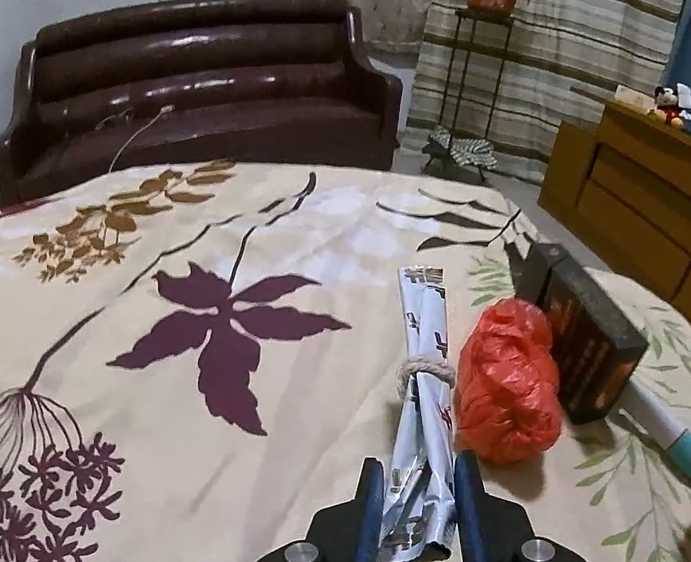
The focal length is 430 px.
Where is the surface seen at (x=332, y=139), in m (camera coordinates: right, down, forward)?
(-0.077, -0.651, 1.915)

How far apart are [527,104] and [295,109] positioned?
4.043ft

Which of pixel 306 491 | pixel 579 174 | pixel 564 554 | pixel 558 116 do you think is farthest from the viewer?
pixel 558 116

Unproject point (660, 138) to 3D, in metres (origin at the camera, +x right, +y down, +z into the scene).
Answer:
(1.094, -0.590, 1.205)

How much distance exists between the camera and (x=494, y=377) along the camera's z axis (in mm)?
155

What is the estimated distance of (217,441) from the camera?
0.539 feet

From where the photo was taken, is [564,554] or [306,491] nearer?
[564,554]

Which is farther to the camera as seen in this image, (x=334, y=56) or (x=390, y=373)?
(x=334, y=56)

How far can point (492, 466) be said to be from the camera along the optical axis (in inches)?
6.22

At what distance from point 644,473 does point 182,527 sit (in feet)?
0.668

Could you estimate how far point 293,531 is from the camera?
0.438 ft

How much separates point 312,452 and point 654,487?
15.9 centimetres

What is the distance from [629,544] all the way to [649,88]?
8.128ft

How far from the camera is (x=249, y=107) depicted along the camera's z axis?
1.946m

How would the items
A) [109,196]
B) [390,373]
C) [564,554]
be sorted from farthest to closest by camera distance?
[109,196], [390,373], [564,554]

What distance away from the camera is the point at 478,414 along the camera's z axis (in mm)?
155

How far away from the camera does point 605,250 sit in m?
1.590

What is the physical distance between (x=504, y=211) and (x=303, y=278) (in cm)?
27.1

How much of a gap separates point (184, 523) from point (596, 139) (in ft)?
6.398

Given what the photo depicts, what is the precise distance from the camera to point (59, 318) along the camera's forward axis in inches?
8.91

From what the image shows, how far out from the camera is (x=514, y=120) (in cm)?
216.4

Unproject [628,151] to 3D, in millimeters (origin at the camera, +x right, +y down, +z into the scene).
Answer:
(1067, -571, 1379)

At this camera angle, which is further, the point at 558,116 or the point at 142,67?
the point at 558,116
